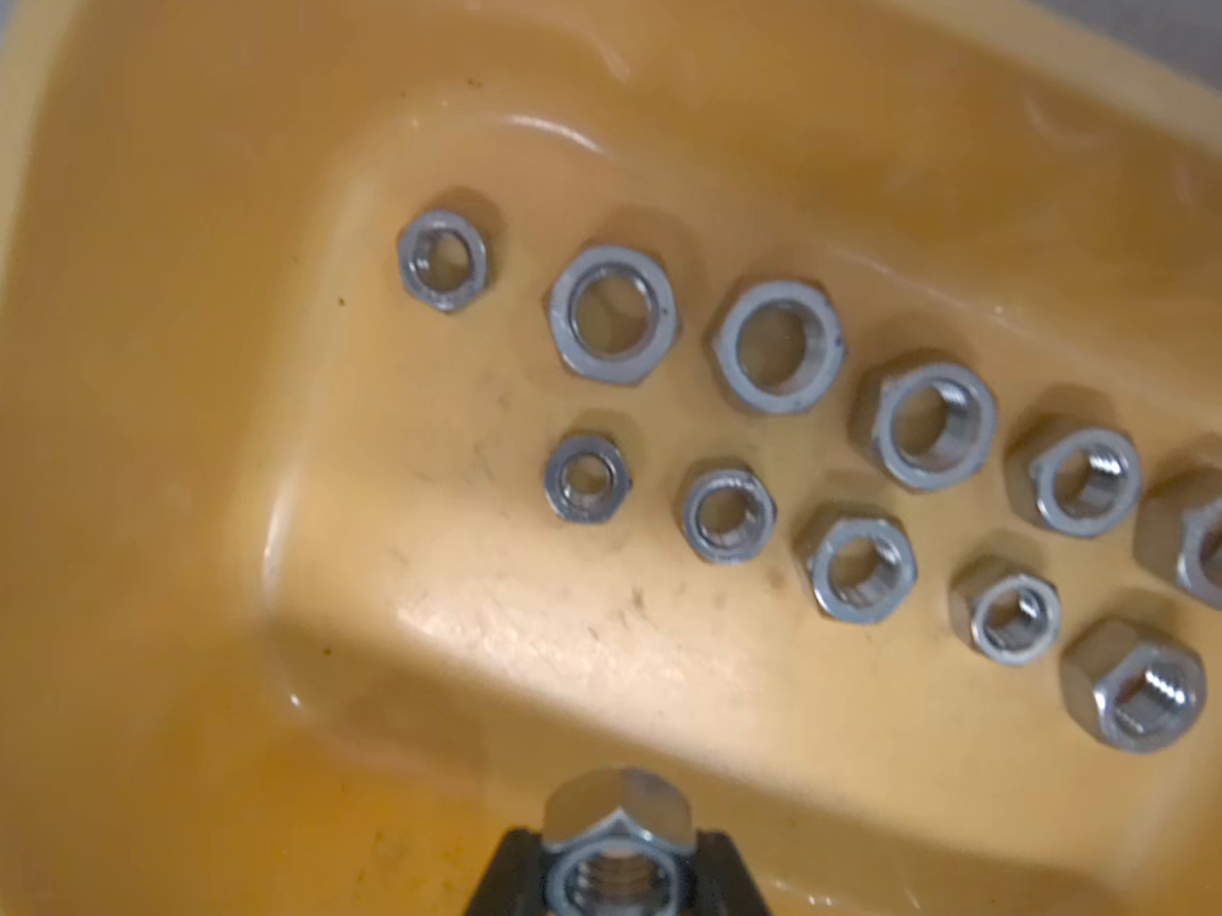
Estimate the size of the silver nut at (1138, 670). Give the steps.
Real size ≈ 2.6 cm
Endpoints: (1103, 743), (1158, 632)
Size in pixels = √((1158 − 1103)² + (743 − 632)²) = 124 px
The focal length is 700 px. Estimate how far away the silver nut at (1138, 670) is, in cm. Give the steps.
Distance from the camera = focal length × real size / size in pixels = 700 × 2.6 / 124 = 14.7 cm
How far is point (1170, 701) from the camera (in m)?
0.15
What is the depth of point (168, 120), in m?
0.09
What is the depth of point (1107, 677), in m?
0.15
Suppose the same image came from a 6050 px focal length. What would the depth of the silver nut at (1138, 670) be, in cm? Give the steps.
Distance from the camera = focal length × real size / size in pixels = 6050 × 2.6 / 124 = 126.9 cm
